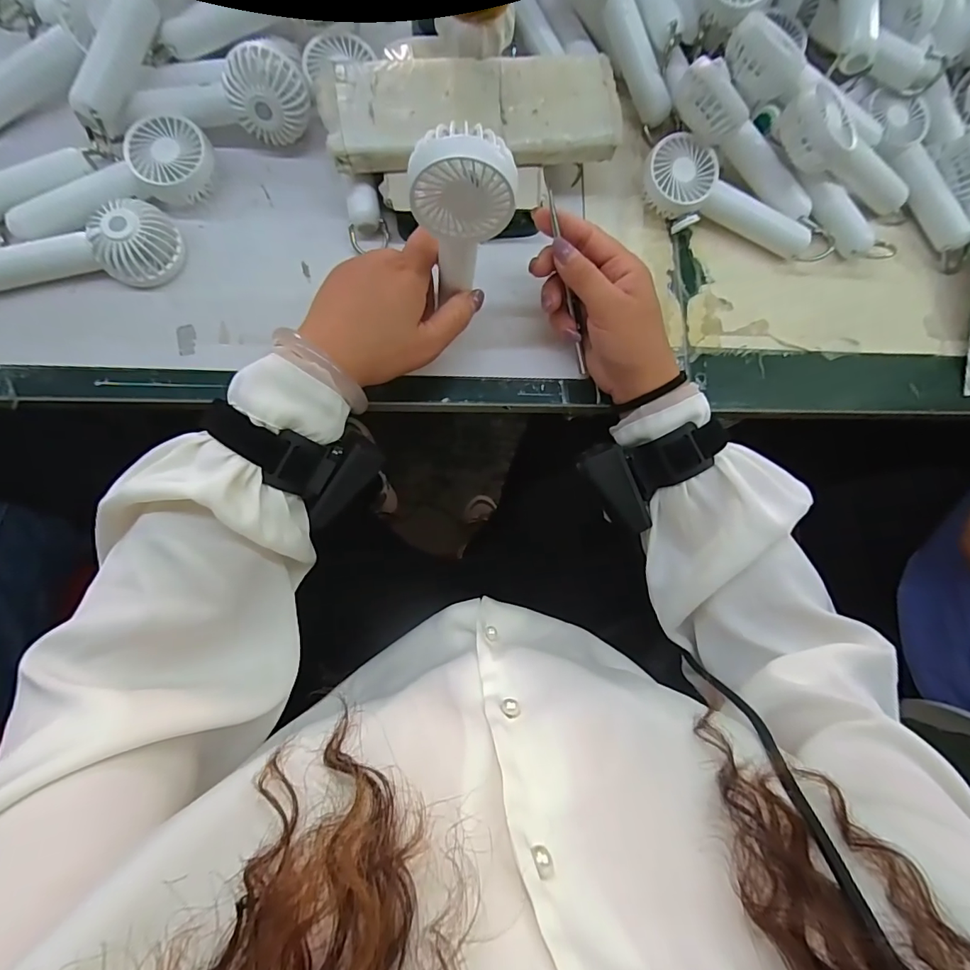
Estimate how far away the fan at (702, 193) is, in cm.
38.2
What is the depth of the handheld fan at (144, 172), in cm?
34.4
